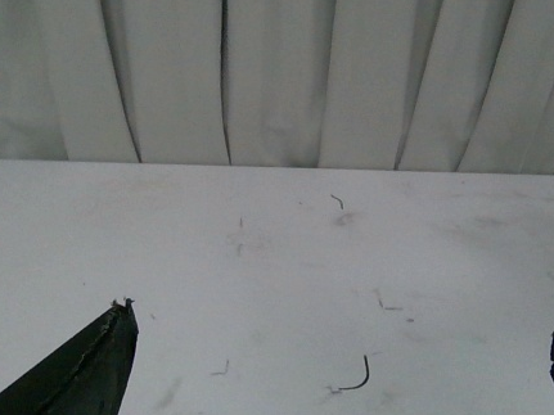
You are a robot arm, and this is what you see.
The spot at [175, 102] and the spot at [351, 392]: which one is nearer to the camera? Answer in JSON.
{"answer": "spot at [351, 392]"}
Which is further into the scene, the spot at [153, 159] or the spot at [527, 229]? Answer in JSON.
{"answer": "spot at [153, 159]"}
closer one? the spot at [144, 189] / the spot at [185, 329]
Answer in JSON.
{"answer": "spot at [185, 329]"}
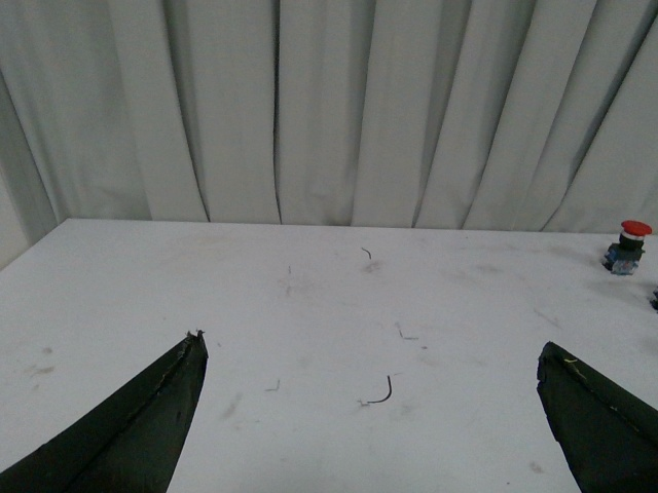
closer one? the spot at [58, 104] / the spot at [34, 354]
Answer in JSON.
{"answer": "spot at [34, 354]"}
